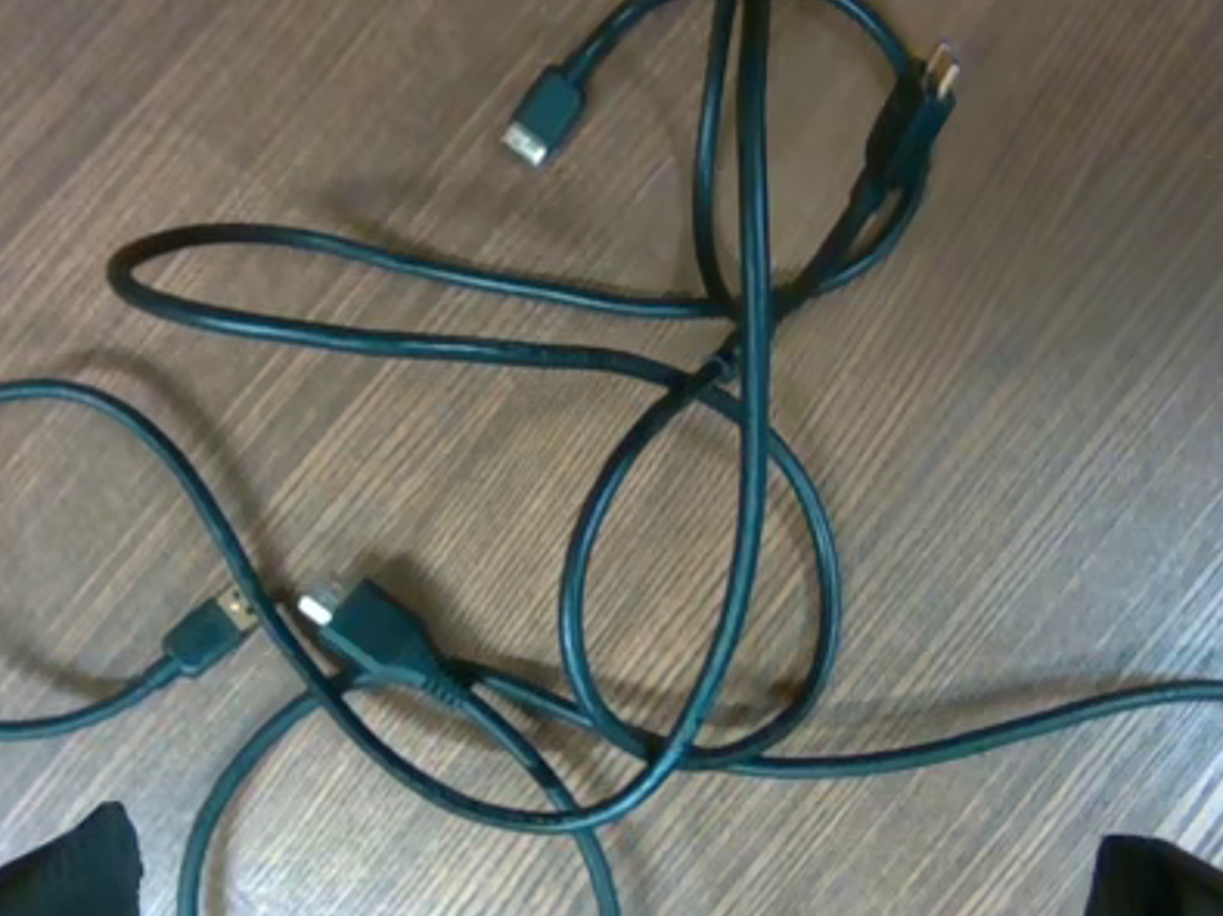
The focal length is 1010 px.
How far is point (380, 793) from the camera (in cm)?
28.7
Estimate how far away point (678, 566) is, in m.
0.290
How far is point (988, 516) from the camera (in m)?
0.287
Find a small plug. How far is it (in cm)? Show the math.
Position in the image: (550, 110)
Opposite edges: (519, 156), (570, 82)
Size in pixels = sqrt((570 - 519)**2 + (156 - 82)**2) = 90 px
Physical size ~ 2.6 cm
Depth = focal length * physical size / size in pixels = 1010 * 2.6 / 90 = 29.2 cm
